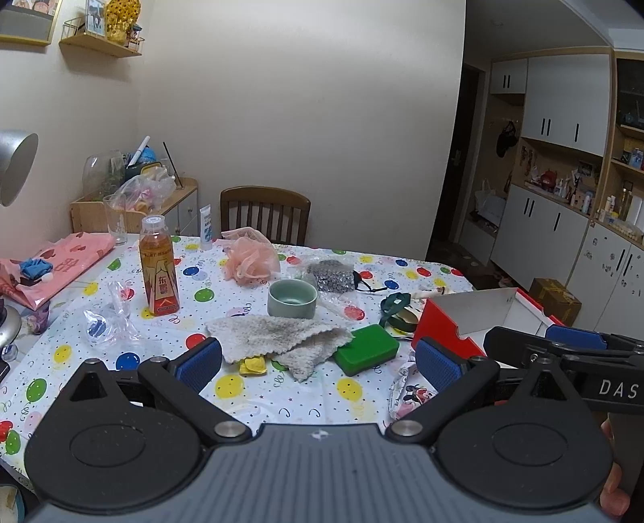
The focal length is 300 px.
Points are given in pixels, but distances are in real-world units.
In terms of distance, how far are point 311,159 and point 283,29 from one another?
0.673 m

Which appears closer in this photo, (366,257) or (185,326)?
(185,326)

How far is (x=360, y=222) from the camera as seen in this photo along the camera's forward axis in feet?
4.991

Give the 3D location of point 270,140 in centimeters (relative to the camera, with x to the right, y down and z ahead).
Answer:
(-22.8, -58.8, 129.9)

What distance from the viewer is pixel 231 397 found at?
376mm

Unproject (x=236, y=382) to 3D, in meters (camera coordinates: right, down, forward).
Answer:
(-0.120, 0.166, 0.402)

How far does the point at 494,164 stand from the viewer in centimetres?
272.4

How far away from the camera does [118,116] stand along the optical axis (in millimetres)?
964

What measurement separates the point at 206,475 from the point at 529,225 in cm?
268.1

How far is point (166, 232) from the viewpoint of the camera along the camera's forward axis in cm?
47.6

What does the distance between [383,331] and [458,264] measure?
2563 mm

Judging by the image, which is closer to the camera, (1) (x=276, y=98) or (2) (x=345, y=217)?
(1) (x=276, y=98)

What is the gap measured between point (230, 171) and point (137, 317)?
1.018m

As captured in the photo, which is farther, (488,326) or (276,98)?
(276,98)

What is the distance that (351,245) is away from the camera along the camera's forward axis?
61.89 inches

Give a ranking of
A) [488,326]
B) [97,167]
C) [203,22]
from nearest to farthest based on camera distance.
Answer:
[488,326] → [97,167] → [203,22]

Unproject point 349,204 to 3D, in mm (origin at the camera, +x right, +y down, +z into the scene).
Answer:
(151, -313, 1475)

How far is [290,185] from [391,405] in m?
1.206

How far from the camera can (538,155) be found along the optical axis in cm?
213.1

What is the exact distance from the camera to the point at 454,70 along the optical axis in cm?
118.8

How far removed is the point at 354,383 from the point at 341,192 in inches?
45.24

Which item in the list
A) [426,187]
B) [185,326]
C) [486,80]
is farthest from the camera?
[486,80]

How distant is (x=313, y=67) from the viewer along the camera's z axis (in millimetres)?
1163
